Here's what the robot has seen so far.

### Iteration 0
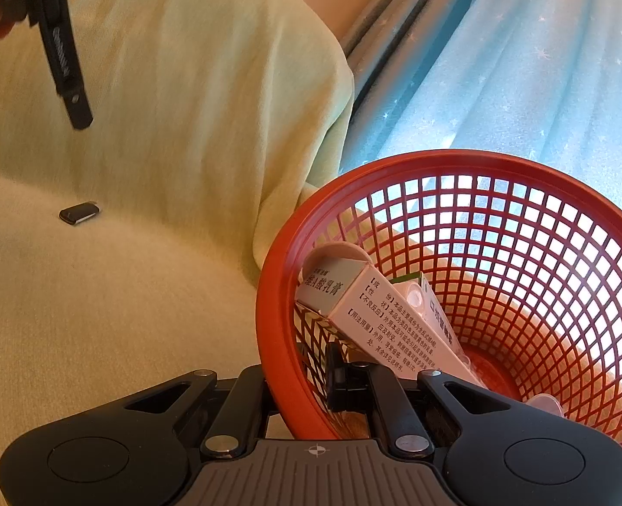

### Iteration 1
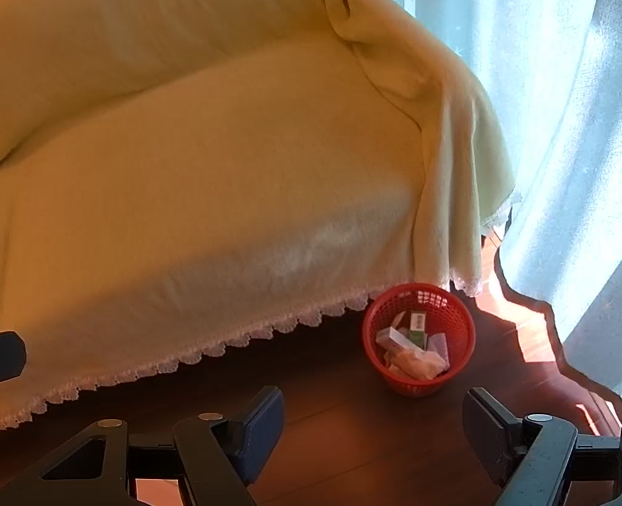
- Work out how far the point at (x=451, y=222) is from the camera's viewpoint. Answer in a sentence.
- It's 56.9 cm away.
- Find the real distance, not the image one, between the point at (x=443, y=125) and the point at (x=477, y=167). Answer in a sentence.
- I get 7.3 cm.
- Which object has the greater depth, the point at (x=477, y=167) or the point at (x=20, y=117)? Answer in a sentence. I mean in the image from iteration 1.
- I'd go with the point at (x=20, y=117).
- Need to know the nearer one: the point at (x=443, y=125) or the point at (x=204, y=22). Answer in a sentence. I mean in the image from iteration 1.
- It looks like the point at (x=443, y=125) is nearer.
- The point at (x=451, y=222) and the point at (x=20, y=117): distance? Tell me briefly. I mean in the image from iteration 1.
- approx 68.6 cm
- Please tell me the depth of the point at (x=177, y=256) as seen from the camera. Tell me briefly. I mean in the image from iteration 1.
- Estimated at 51.5 cm.
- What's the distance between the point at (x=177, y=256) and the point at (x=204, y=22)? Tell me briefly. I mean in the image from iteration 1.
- Just about 35.9 cm.
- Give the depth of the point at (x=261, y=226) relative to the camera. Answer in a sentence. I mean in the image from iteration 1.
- Its depth is about 52.4 cm.
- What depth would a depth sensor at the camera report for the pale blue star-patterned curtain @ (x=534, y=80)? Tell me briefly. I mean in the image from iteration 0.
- 40.8 cm or so.
